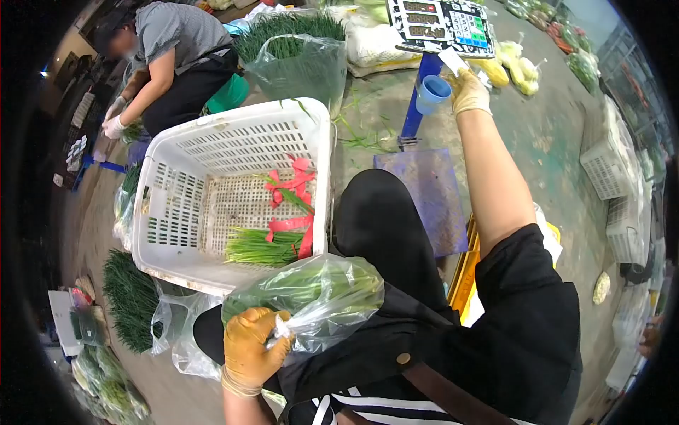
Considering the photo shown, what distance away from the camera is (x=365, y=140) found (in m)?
0.82

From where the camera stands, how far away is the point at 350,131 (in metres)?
0.83

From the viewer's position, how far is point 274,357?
0.22m

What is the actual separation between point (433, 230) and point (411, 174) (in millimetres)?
201

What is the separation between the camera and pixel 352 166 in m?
0.81

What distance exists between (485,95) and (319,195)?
0.37 m

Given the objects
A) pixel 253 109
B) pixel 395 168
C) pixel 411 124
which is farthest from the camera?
pixel 395 168

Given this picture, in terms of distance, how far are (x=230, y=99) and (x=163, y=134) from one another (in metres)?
0.46

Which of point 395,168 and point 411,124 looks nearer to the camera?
point 411,124

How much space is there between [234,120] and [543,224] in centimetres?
99.0

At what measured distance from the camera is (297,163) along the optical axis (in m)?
0.82

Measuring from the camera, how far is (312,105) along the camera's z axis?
473 mm

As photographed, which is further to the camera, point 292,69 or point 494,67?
point 494,67

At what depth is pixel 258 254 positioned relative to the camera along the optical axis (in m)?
0.72

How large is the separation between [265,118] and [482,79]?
0.96m

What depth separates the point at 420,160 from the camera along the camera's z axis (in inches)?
28.53

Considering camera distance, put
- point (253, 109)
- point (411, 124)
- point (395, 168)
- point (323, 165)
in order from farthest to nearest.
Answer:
1. point (395, 168)
2. point (411, 124)
3. point (253, 109)
4. point (323, 165)

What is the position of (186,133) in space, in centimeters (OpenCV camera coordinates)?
(-52.2, -24.6, 52.4)

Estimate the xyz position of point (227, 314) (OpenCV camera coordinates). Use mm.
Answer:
(-213, 184, 306)

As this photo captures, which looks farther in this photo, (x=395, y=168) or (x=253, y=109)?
(x=395, y=168)

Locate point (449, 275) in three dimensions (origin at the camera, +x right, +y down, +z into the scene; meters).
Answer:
(0.365, 0.241, 0.707)

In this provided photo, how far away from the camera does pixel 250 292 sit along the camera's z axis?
30.6 centimetres

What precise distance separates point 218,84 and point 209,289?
31.14 inches
